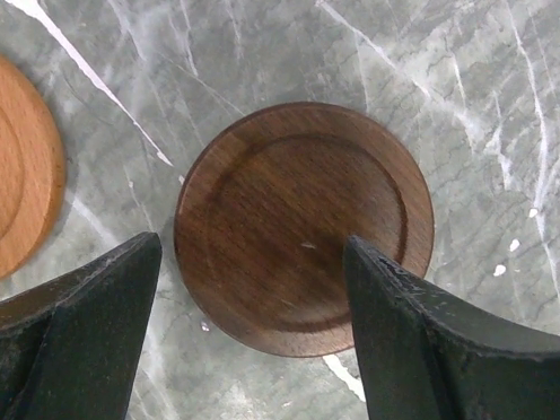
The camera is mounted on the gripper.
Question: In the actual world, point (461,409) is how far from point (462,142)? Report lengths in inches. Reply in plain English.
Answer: Around 4.3 inches, point to point.

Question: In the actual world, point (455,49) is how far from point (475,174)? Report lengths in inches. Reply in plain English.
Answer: Around 1.7 inches, point to point.

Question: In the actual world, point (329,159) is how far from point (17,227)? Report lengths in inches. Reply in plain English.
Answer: Around 4.2 inches, point to point.

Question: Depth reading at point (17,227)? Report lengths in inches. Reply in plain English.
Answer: The camera is 5.7 inches from point (17,227).

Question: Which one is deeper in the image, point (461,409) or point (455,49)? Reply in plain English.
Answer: Point (455,49) is the more distant one.

